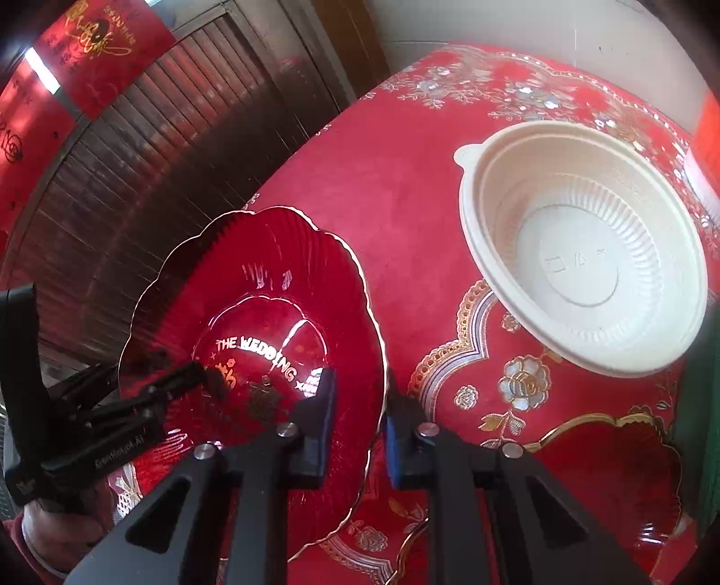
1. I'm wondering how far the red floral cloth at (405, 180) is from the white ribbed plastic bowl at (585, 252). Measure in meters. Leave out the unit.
0.136
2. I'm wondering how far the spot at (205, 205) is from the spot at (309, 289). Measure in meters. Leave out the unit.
0.365
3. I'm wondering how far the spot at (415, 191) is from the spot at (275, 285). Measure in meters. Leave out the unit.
0.116
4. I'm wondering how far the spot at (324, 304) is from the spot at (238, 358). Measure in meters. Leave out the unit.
0.074
